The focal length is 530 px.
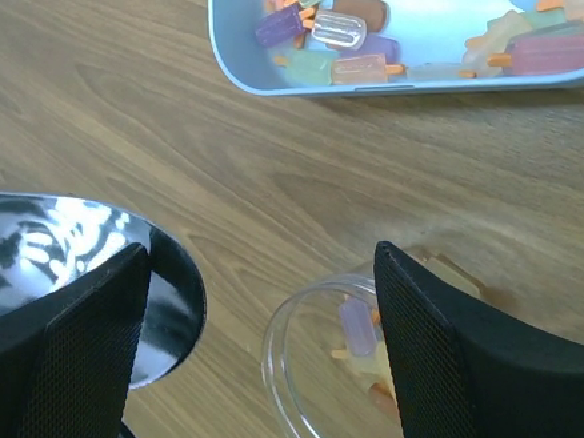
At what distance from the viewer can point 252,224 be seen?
30.6cm

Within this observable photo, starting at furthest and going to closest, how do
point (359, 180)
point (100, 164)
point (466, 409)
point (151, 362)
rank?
point (100, 164)
point (359, 180)
point (151, 362)
point (466, 409)

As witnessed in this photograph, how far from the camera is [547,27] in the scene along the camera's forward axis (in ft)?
0.598

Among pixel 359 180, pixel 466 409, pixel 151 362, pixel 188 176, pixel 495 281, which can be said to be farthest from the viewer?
pixel 188 176

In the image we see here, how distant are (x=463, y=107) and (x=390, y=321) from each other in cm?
12.6

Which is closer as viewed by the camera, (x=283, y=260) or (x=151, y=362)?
(x=151, y=362)

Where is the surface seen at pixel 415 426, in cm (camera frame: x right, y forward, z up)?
(2.5, 10.8, -4.2)

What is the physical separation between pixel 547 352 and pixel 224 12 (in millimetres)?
222

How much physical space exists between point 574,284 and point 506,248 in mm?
28

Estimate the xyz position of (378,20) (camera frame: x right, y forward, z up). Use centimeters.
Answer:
(3.8, 22.9, 8.9)

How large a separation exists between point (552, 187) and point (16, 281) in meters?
0.198

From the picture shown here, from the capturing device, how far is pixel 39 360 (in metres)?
0.082

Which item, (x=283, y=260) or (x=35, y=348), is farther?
(x=283, y=260)

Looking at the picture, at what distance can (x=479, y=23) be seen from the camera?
206 mm

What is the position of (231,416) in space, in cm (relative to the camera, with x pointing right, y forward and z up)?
(-3.9, 34.2, -12.6)

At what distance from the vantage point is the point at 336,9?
9.45 inches

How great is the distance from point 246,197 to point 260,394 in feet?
0.393

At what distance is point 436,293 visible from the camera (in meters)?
0.104

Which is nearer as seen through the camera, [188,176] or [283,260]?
[283,260]

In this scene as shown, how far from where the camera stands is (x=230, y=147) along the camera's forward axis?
309mm

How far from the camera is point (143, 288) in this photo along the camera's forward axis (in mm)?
140

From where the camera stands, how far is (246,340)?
1.061 feet

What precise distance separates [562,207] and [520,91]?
0.048m
